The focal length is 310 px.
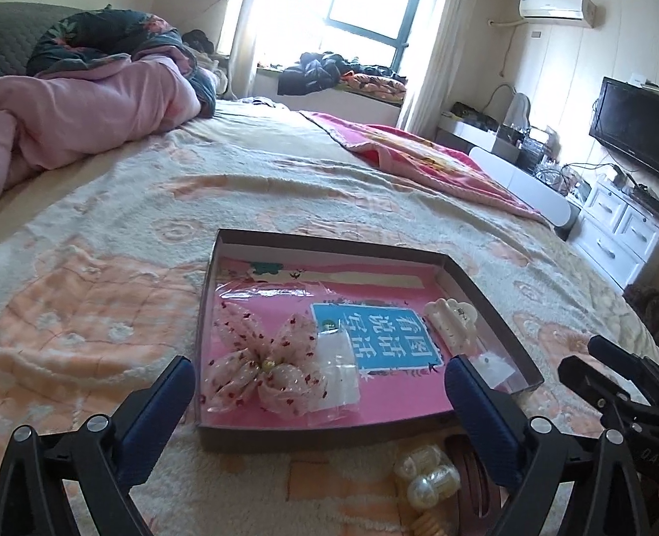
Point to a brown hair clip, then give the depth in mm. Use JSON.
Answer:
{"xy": [474, 498], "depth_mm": 146}

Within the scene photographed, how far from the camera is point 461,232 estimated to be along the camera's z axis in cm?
62.2

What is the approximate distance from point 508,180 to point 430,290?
1988mm

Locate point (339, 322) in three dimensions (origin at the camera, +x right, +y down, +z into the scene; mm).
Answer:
(10, 51, 290)

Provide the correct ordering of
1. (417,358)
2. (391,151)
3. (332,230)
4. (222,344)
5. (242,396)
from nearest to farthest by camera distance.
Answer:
(242,396), (222,344), (417,358), (332,230), (391,151)

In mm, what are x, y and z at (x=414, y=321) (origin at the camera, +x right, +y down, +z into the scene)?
(93, 57, 323)

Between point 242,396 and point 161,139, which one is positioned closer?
point 242,396

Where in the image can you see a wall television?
(639, 127)

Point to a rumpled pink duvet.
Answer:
[43,107]

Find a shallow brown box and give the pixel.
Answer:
[213, 282]

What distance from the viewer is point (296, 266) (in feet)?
1.163

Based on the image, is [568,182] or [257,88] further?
[257,88]

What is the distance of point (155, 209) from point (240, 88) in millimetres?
2313

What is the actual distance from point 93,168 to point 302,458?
618 mm

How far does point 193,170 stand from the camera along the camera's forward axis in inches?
21.15

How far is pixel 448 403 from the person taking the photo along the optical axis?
0.240m

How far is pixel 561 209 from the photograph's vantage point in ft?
4.720

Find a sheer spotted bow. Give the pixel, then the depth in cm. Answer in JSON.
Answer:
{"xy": [263, 362], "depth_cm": 19.9}

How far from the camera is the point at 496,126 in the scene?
8.123 ft

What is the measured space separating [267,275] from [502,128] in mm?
2737

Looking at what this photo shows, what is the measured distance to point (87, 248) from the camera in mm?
283

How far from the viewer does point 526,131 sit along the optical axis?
201.1 cm
